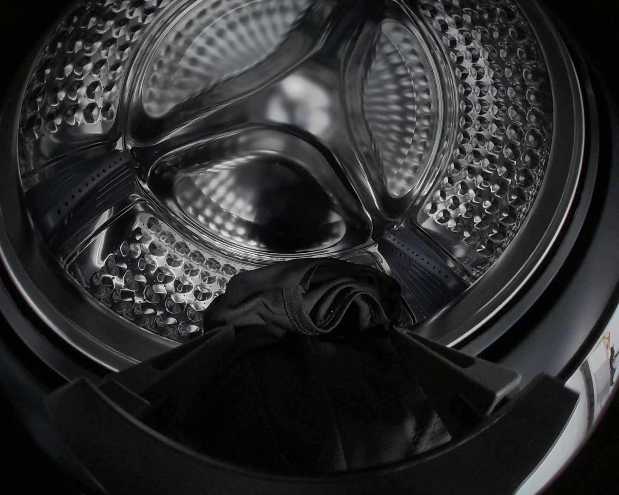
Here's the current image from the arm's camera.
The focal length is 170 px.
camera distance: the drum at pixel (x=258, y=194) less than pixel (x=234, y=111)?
No
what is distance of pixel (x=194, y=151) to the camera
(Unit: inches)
Pixel (x=194, y=151) sits 7.0 inches from the camera.
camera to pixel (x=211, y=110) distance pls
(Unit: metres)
The range from the camera to pixel (x=211, y=110) is 0.144 metres.
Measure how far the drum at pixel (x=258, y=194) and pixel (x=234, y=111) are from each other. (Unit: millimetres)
Between the drum at pixel (x=258, y=194) and pixel (x=234, y=111), the distance is 112 millimetres.
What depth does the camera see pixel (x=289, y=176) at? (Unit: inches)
Measured from the camera, pixel (x=289, y=176) is 8.5 inches away.
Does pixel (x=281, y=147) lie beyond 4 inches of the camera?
Yes
